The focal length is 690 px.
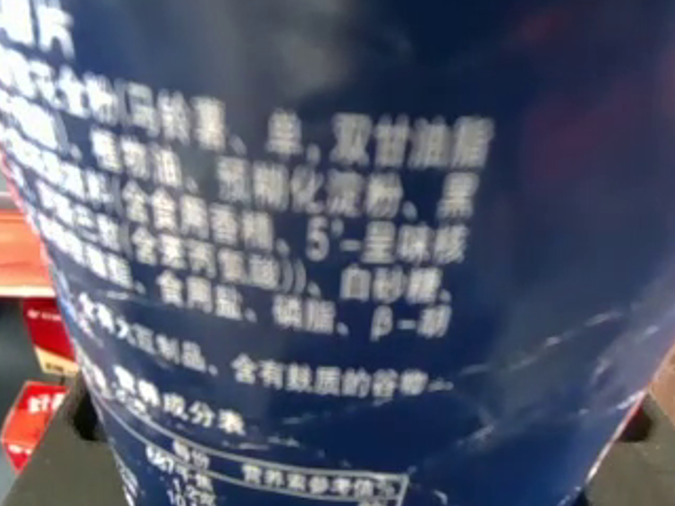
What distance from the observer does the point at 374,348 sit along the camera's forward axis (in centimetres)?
4.8

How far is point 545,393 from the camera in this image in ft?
0.18

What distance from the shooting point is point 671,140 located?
4.0 cm

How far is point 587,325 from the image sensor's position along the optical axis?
0.05 metres

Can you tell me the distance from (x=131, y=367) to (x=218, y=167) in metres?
0.02

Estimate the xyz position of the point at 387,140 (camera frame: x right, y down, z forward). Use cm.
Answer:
(0.3, -0.6, 3.8)

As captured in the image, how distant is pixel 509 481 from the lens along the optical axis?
0.205 ft

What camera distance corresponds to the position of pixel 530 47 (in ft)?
0.12

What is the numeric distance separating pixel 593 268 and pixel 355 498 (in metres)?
0.03

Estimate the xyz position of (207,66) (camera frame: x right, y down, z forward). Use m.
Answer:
(-0.007, -0.010, 0.036)

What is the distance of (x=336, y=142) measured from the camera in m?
0.04

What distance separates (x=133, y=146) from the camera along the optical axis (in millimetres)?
40

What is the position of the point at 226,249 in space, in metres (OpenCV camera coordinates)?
(-0.007, 0.000, 0.043)

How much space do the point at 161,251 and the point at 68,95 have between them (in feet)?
0.04

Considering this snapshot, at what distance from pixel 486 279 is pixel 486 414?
15mm

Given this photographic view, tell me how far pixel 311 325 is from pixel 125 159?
0.053 ft

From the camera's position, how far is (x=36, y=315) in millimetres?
584
